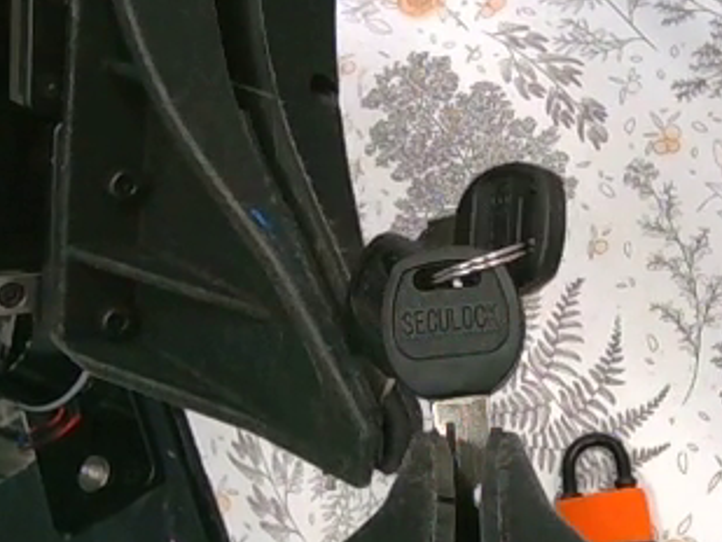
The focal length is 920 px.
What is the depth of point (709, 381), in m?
0.428
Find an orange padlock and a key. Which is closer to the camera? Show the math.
Orange padlock: at (613, 517), depth: about 40.0 cm
Key: at (515, 202), depth: about 14.4 cm
Comparison: 14.4 < 40.0
Closer to the camera: key
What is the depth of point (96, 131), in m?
0.174
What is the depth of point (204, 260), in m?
0.178
